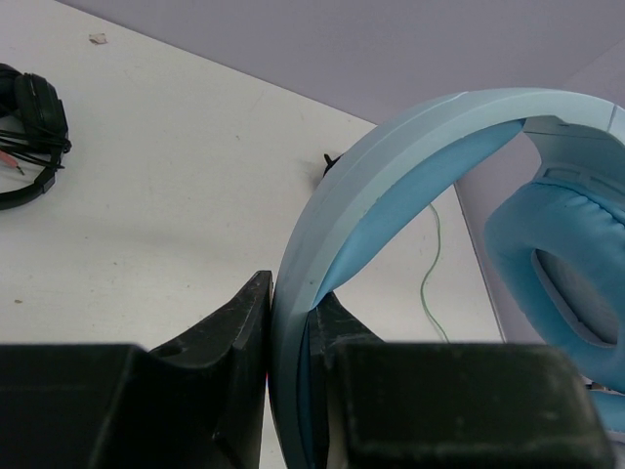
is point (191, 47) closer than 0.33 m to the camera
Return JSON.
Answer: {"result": false}
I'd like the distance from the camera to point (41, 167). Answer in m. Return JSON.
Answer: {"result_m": 0.478}
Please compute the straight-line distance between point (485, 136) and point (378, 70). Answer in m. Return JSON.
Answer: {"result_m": 0.751}
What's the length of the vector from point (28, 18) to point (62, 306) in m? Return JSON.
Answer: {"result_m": 0.450}
